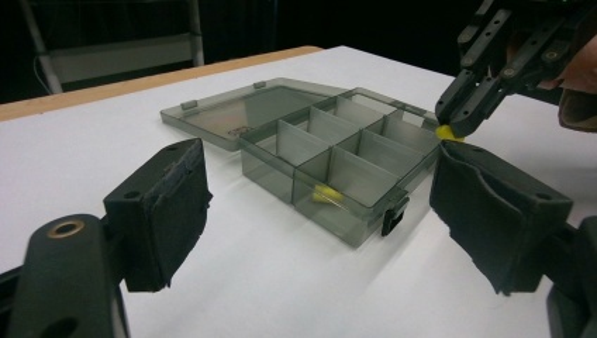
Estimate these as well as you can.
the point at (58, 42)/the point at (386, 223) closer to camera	The point at (386, 223).
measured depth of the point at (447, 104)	21.1 cm.
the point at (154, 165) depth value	8.2 cm.
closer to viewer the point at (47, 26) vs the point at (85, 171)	The point at (85, 171).
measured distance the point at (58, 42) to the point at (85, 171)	177.9 cm.
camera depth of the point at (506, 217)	7.3 cm.
